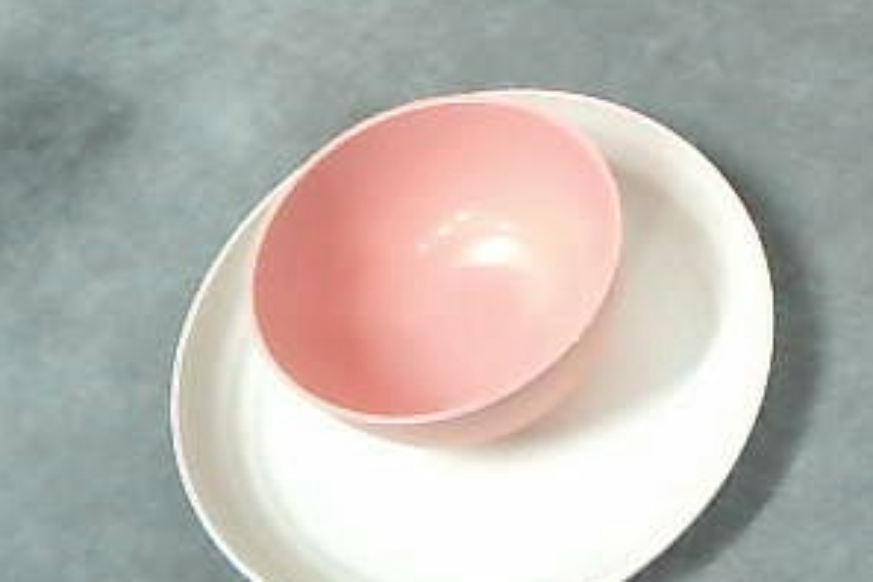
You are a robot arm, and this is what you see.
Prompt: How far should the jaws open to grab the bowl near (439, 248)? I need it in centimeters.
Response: The width across the bowl near (439, 248) works out to 10.9 cm.

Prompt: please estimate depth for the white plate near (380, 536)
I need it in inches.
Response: From where the picture was taken, the white plate near (380, 536) is about 16.8 in away.

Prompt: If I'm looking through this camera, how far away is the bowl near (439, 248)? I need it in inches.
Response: The distance from the camera to the bowl near (439, 248) is 17.9 in.

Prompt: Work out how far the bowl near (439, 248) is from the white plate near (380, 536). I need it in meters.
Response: In the real scene, the bowl near (439, 248) and the white plate near (380, 536) are separated by 0.103 m, point to point.

